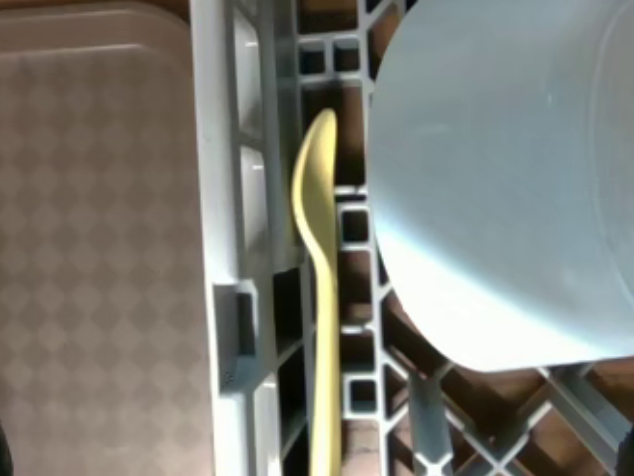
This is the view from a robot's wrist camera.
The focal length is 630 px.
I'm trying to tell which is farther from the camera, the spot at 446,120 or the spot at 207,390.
the spot at 207,390
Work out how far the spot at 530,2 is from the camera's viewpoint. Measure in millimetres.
approximately 146 millimetres
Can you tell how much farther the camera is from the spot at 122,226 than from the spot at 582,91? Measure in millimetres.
approximately 138 millimetres
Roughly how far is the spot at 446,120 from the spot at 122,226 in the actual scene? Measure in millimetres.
approximately 174 millimetres
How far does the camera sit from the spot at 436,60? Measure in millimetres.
approximately 150 millimetres
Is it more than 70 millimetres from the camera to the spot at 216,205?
yes
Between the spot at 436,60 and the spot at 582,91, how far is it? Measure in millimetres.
approximately 34 millimetres
